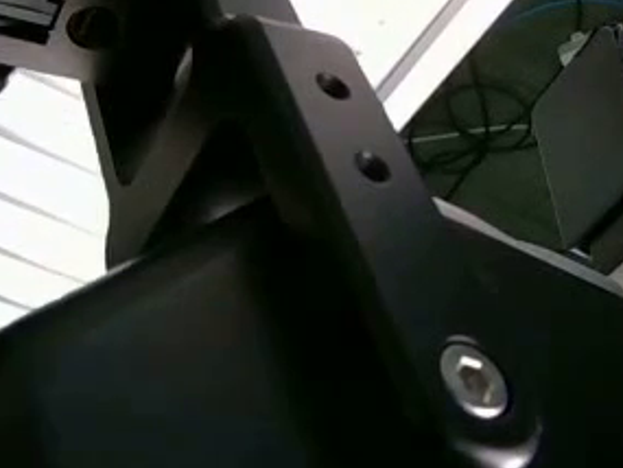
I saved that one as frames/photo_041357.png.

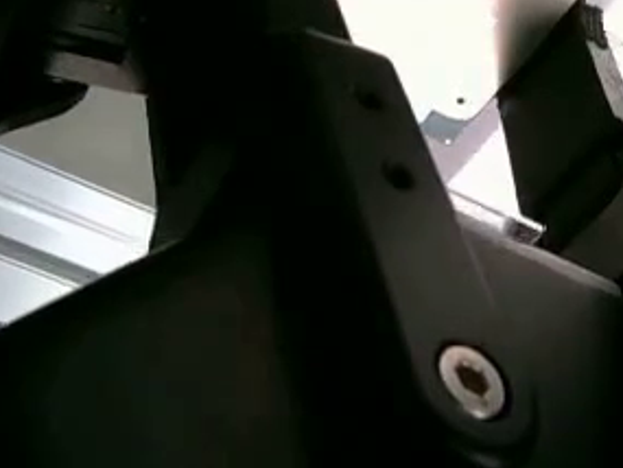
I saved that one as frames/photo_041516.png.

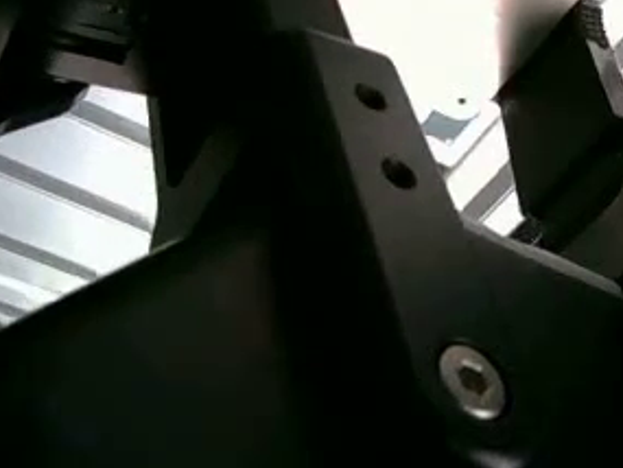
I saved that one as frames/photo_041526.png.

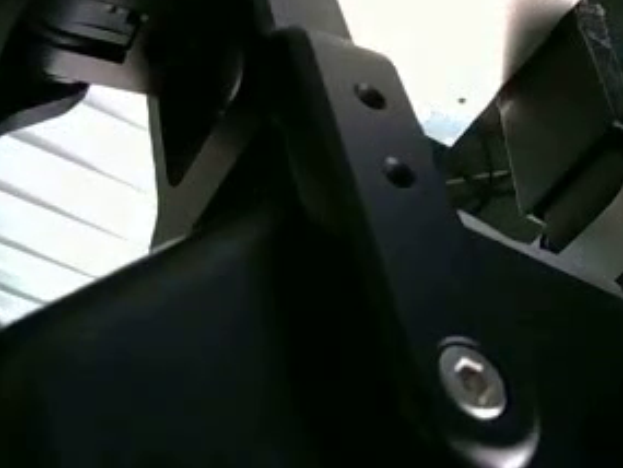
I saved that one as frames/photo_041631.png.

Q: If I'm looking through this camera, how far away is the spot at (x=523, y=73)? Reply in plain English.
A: The spot at (x=523, y=73) sits about 6.1 inches away.
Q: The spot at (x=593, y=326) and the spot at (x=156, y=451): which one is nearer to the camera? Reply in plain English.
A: Should be the spot at (x=156, y=451).
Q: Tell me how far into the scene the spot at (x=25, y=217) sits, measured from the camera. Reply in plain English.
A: Roughly 19.7 inches.
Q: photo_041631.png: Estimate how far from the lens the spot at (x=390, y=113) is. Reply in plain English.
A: 3.5 inches, roughly.
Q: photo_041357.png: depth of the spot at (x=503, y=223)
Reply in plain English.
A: That's 62.1 inches.
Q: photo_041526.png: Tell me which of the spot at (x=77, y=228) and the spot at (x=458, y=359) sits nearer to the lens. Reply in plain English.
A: That would be the spot at (x=458, y=359).
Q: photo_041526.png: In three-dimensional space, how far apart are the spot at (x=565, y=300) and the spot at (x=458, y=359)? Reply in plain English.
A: ~1.2 inches
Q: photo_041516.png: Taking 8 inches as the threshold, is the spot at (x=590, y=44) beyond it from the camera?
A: No.
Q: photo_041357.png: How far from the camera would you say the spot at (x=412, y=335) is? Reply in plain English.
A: About 2.8 inches.
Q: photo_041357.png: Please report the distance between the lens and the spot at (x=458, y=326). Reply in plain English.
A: Depth: 2.9 inches.
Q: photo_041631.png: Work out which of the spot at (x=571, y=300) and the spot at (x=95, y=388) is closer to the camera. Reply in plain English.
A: Looks like the spot at (x=95, y=388).
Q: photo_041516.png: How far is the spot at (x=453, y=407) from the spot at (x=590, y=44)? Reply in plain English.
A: Estimated: 3.8 inches.
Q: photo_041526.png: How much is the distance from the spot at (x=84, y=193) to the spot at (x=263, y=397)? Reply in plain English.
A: They're about 10.5 inches apart.
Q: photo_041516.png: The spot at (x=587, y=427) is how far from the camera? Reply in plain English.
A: 3.2 inches, roughly.
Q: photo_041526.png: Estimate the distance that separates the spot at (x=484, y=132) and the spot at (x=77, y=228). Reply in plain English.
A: Roughly 6.2 inches in a straight line.
